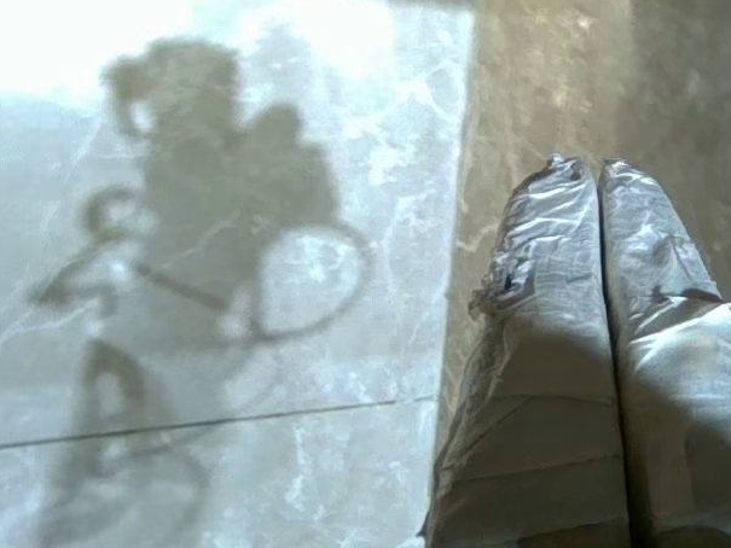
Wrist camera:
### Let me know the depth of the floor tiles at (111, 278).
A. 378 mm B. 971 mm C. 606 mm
C.

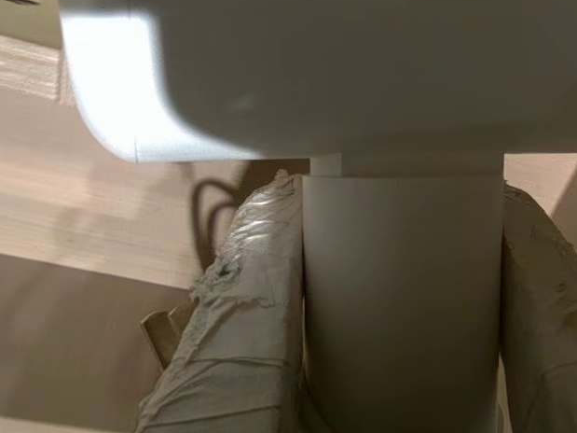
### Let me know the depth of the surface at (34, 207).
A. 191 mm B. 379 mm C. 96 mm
B.

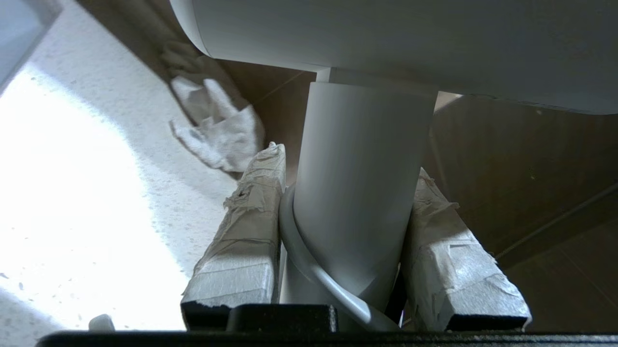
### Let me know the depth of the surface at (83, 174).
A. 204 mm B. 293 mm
B.

